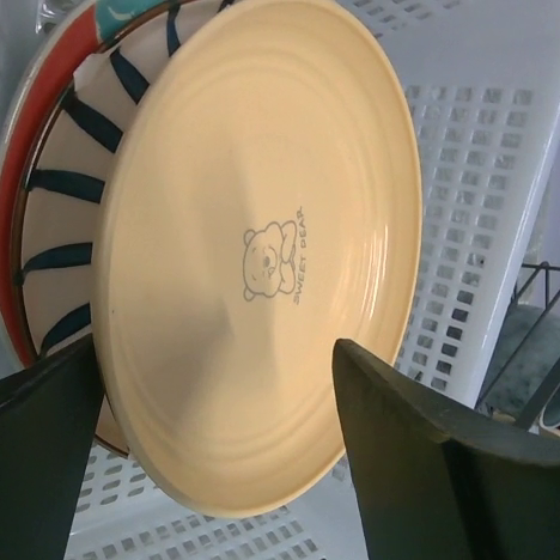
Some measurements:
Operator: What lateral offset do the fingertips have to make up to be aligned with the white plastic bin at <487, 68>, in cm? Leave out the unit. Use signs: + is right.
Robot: +13
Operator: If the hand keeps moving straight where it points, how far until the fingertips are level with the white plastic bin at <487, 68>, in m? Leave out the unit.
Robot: 0.15
